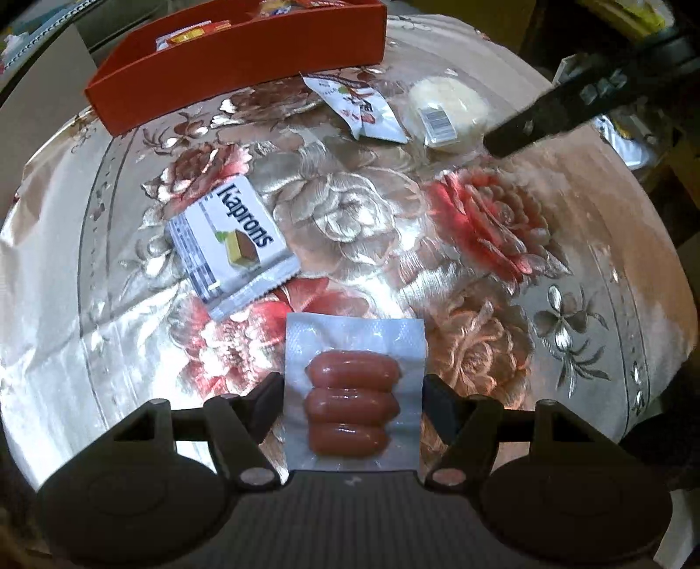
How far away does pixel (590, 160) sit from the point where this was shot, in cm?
Its depth is about 22.9 centimeters.
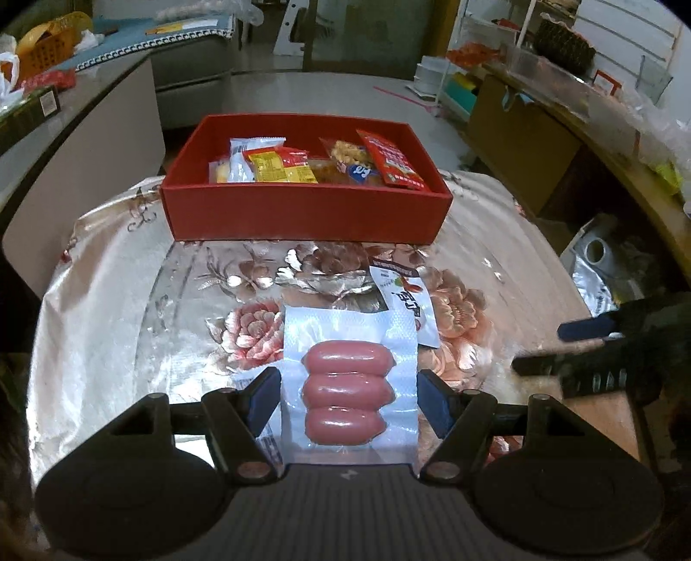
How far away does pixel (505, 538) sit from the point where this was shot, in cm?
Its depth is about 3.8 centimeters.
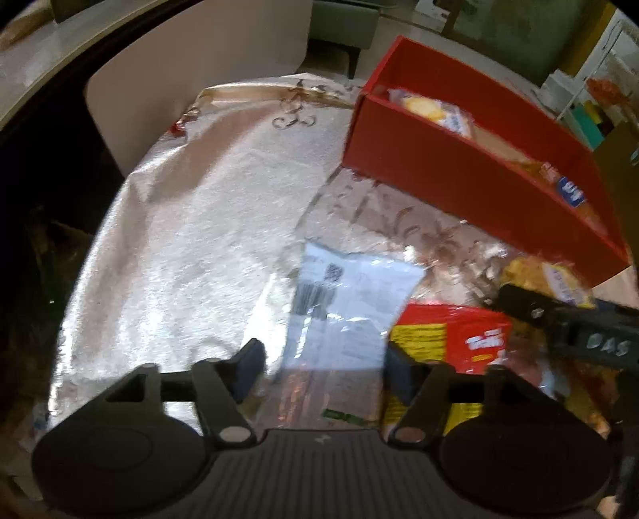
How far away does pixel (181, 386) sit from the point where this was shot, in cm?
Its depth is about 8.5 centimeters.
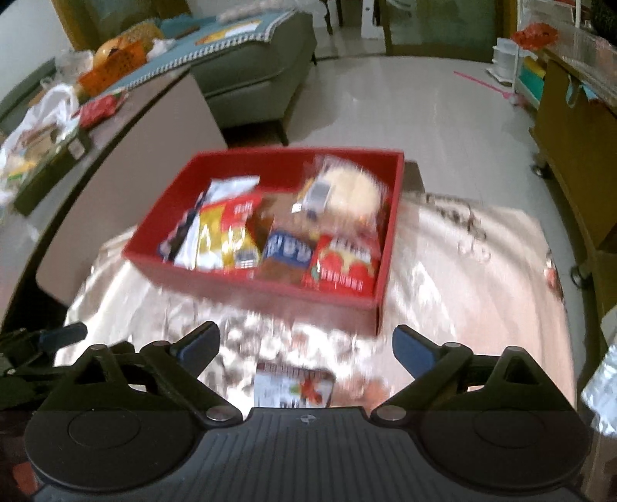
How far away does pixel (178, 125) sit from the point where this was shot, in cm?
Its depth is about 55.2 centimeters.
